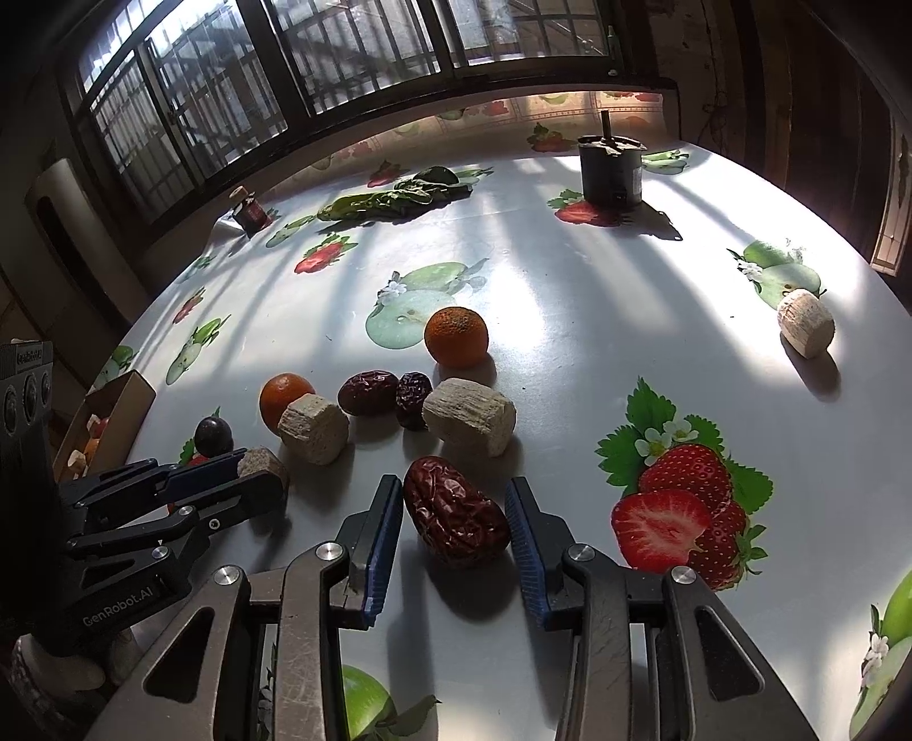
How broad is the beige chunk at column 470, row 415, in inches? About 1.0in
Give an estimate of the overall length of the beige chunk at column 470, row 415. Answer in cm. About 3.7cm
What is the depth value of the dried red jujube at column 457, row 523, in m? About 0.101m
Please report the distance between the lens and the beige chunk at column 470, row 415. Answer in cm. About 13.0cm
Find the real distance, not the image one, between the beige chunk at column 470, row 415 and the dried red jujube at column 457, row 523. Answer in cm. About 4.3cm
